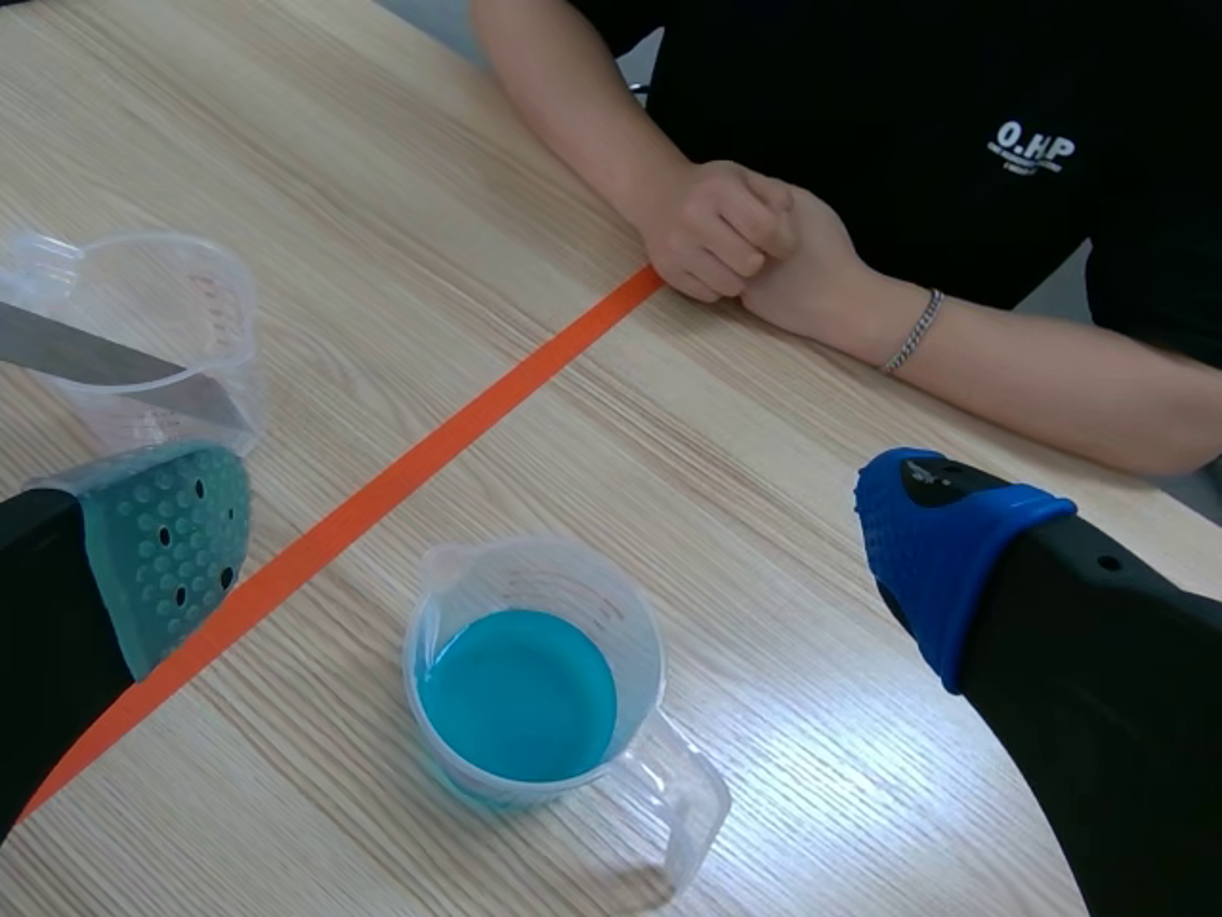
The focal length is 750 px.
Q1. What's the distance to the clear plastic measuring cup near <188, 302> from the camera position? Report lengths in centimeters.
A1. 36.1 cm

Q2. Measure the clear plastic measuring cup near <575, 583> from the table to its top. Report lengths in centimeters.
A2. 8.4 cm

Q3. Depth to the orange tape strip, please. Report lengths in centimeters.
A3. 34.5 cm

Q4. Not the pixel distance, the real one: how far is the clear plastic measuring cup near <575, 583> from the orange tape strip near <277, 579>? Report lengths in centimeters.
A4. 14.7 cm

